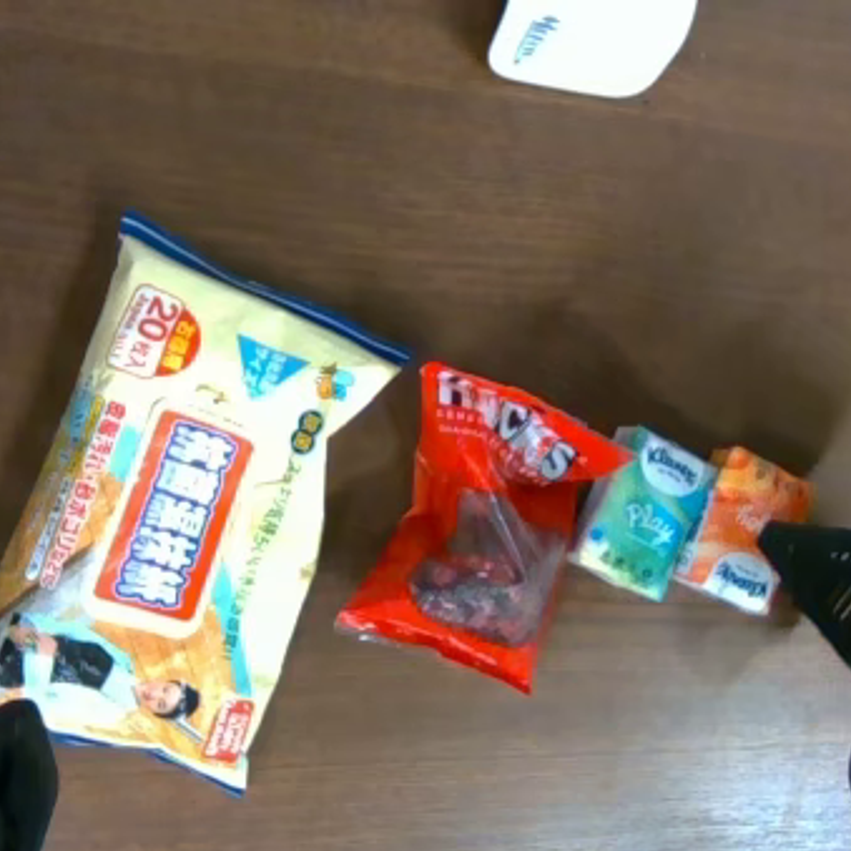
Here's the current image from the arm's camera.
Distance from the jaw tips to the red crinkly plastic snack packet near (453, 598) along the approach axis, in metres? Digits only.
0.225
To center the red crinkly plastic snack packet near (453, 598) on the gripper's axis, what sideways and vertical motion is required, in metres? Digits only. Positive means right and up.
(-0.003, -0.144)
